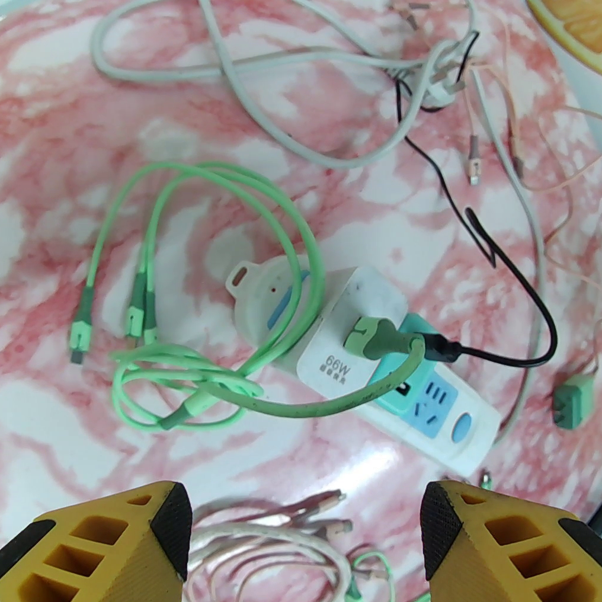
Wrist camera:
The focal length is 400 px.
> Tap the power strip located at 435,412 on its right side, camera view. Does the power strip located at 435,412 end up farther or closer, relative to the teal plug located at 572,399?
farther
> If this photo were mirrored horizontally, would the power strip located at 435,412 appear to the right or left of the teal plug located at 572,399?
right
